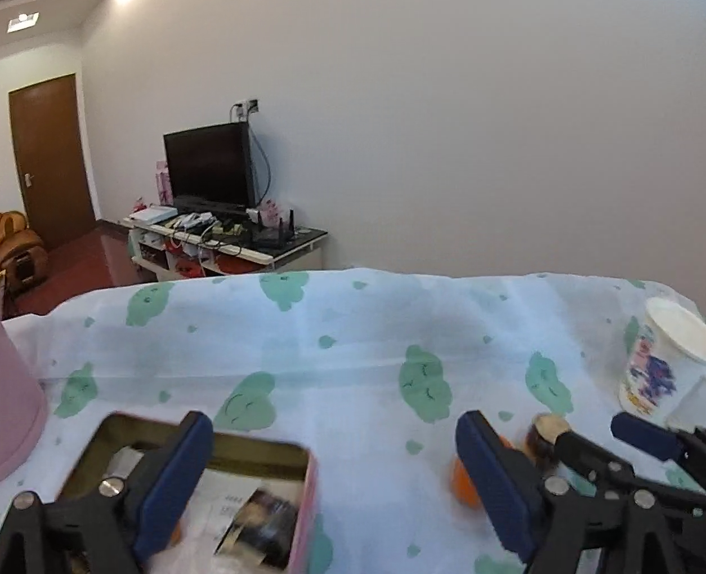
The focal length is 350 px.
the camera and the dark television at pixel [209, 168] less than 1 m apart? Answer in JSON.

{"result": false}

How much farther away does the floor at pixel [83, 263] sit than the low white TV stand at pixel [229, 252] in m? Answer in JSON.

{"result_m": 1.06}

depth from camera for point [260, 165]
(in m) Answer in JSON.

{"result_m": 1.64}

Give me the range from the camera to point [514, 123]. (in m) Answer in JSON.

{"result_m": 0.98}

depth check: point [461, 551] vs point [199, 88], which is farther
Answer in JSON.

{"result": "point [199, 88]"}

